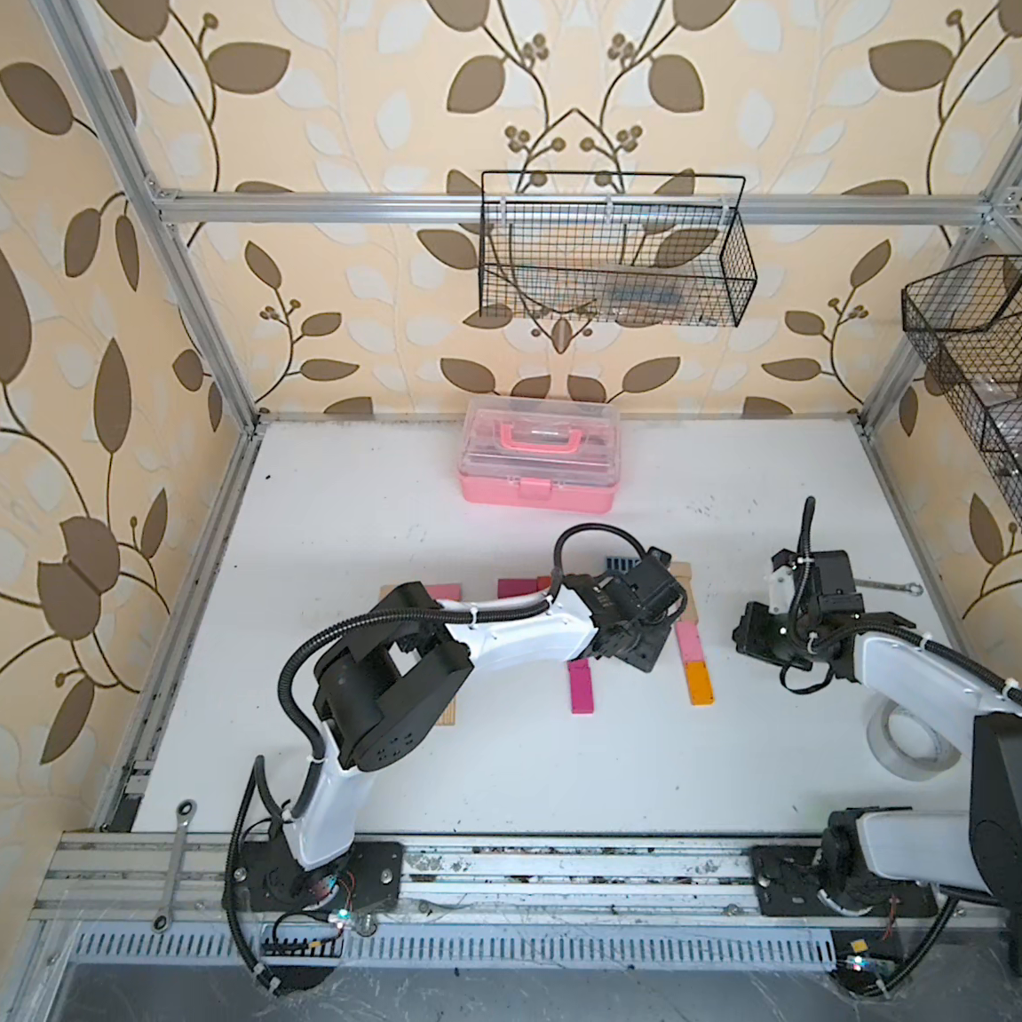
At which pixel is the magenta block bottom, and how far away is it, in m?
(582, 695), 0.883 m
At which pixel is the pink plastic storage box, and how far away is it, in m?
(542, 455), 1.014 m
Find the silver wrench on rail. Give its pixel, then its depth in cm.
(186, 812), 80.3 cm
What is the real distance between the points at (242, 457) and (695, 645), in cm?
88.1
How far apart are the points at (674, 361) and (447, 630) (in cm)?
80.4
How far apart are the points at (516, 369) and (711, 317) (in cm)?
39.7
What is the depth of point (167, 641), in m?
1.003
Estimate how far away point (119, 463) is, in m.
0.886
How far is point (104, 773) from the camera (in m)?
0.881
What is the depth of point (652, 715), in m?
0.897
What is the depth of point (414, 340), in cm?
113.3
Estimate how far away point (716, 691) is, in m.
0.902
